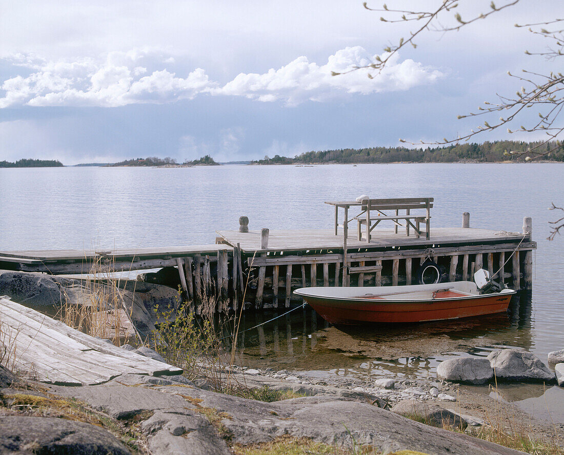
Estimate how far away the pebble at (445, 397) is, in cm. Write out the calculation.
Opposite edges: (437, 396), (456, 399)
Physical size ≈ 33.9 cm
Apparent size = √((456 - 437)² + (399 - 396)²) = 19 px
Focal length ≈ 470 px
Depth = focal length · physical size / apparent size = 470 · 33.9 / 19 = 838.6 cm
